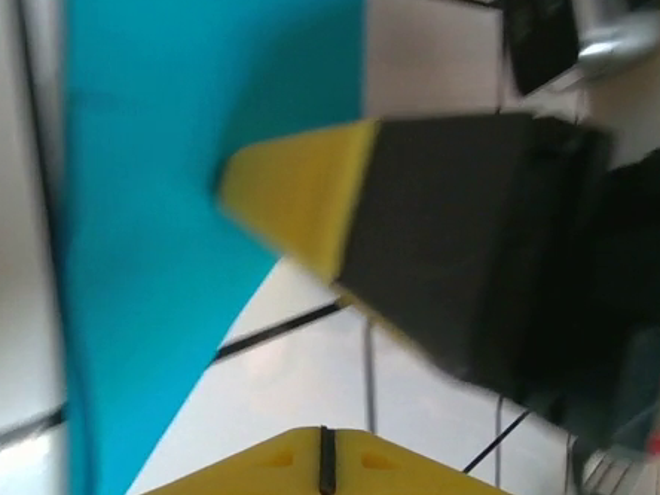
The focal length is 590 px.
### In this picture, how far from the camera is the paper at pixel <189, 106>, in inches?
5.3 inches

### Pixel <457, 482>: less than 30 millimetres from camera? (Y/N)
N

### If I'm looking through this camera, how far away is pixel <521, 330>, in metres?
0.130 metres

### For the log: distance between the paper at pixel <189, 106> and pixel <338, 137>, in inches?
1.5 inches

